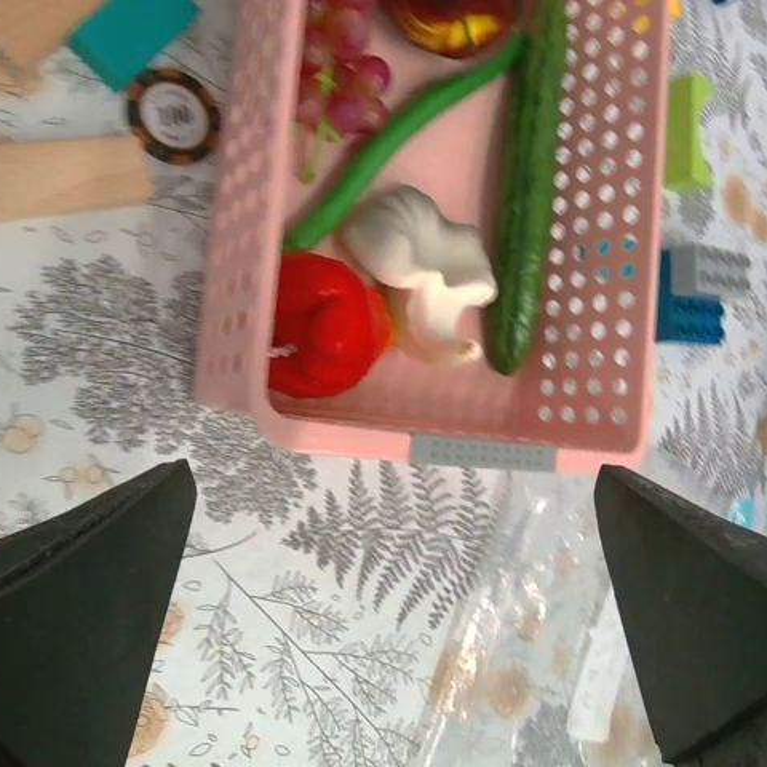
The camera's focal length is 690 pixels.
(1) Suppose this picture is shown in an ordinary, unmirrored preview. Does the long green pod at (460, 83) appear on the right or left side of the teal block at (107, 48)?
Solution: Right
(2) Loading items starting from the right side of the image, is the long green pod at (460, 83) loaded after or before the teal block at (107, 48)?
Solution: Before
